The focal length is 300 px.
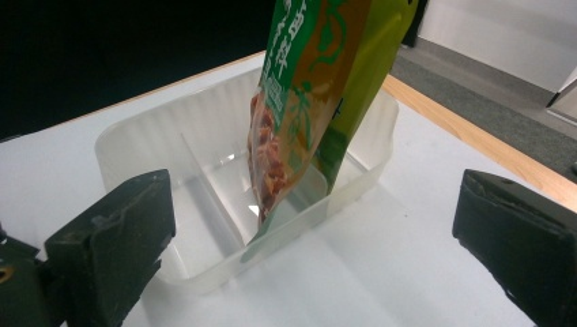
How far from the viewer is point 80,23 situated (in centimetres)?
98.0

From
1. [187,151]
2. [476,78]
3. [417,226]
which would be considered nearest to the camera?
[417,226]

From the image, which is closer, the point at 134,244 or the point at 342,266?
the point at 134,244

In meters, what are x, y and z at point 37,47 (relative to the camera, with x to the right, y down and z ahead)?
(-0.807, -0.373, 0.947)

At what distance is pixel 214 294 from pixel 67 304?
0.672ft

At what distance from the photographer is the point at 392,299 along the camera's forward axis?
0.235m

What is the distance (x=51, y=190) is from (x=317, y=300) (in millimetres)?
314

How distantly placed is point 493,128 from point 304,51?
1.454 meters

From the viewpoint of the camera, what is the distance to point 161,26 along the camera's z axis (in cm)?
113.0

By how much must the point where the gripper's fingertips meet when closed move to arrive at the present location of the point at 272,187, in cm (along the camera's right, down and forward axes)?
(-2.0, 1.1, 10.0)

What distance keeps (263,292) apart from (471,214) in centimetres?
20.0

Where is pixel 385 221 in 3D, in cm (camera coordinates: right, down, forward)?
(9.3, 5.5, 28.1)

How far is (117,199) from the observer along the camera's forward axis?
0.070 meters

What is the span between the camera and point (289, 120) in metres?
0.192

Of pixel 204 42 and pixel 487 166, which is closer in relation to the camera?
pixel 487 166

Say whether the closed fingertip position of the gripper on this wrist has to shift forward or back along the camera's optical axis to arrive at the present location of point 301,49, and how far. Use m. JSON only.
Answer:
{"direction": "forward", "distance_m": 0.057}

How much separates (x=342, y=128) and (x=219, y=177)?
0.167m

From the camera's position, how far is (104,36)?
1041 millimetres

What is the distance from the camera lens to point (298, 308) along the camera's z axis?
233 millimetres

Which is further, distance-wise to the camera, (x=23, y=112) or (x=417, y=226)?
(x=23, y=112)

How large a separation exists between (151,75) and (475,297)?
51.77 inches

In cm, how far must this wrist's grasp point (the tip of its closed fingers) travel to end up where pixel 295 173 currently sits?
7.5

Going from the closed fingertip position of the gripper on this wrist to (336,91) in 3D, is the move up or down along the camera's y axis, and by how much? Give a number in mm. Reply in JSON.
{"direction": "up", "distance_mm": 43}

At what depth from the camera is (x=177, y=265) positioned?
263 mm

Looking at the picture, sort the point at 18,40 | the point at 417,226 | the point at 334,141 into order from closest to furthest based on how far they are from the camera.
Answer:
the point at 334,141 < the point at 417,226 < the point at 18,40

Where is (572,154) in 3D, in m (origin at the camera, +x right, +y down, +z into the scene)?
(1.144, -0.034, 1.183)

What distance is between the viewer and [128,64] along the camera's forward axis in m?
1.149
